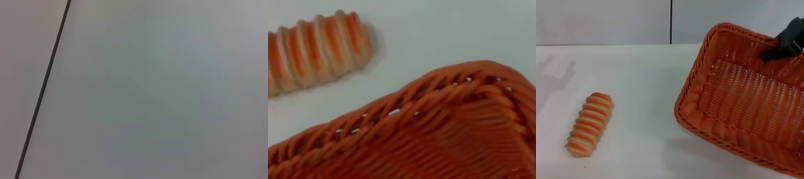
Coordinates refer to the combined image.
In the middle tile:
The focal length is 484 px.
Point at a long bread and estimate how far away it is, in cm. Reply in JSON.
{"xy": [290, 56], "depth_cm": 41.6}
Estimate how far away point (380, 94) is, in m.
0.436
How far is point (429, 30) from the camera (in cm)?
46.9
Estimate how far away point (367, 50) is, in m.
0.437
